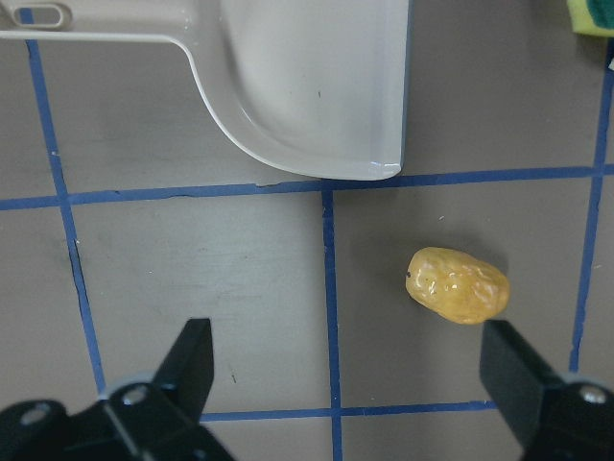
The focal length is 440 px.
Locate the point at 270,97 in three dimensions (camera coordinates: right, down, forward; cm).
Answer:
(-3.5, -11.2, 37.8)

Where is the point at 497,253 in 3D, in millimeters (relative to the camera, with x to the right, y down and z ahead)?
(171, 22, 408)

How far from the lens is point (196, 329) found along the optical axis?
0.14m

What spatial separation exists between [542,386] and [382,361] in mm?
332

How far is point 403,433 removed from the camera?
0.44 m

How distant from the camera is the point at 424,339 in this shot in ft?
1.38

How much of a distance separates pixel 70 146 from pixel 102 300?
0.14 meters

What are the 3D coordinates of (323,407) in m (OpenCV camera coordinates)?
(0.012, 0.174, 0.432)

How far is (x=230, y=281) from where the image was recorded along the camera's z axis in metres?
0.41

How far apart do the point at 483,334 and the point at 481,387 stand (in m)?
0.33

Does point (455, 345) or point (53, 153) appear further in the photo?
point (455, 345)

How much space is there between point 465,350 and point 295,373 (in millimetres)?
165

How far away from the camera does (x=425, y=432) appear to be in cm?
43.8

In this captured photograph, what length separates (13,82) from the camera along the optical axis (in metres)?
0.37

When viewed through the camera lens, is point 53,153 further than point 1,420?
Yes

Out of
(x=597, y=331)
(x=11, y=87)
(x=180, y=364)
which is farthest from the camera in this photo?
(x=597, y=331)

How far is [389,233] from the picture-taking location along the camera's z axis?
1.319 ft

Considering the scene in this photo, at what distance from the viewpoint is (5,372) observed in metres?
0.41

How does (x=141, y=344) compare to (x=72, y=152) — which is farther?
(x=141, y=344)

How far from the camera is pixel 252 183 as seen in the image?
0.39 m

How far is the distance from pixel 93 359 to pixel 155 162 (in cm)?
19.5

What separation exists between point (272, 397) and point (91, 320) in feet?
0.60

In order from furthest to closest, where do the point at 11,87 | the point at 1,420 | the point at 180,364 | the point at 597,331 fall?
the point at 597,331, the point at 11,87, the point at 180,364, the point at 1,420
